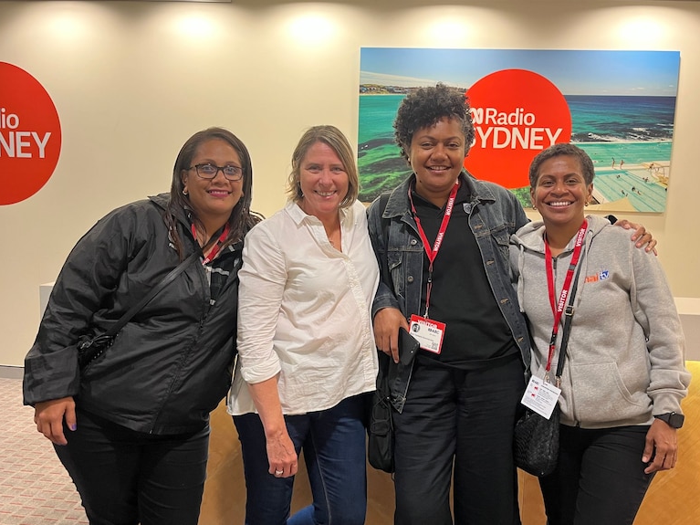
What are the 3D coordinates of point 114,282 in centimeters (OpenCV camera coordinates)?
(-71, 6, 156)

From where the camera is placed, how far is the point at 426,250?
5.67 ft

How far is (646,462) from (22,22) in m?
5.34

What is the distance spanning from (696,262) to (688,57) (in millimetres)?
1587

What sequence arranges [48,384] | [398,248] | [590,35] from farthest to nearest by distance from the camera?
[590,35] → [398,248] → [48,384]

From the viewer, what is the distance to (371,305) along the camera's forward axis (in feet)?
5.73

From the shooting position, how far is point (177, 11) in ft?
13.7

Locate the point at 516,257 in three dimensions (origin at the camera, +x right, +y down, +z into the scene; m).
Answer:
(0.58, -0.02, 1.76)

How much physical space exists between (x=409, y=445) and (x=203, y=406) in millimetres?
680

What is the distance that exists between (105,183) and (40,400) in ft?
11.0

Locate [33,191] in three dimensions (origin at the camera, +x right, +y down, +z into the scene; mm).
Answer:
(-2752, -619, 4505)

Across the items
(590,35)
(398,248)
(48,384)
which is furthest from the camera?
(590,35)

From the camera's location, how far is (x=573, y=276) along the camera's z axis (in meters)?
1.59

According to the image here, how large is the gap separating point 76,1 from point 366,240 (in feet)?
13.2

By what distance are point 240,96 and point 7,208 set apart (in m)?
2.31

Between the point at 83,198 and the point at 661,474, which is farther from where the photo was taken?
the point at 83,198

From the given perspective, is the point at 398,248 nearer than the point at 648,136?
Yes

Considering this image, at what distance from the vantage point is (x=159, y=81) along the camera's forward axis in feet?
14.0

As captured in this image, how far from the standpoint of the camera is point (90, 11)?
169 inches

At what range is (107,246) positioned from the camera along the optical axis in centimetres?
153

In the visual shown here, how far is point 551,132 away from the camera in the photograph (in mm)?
3960

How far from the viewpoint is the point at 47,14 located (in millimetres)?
4344
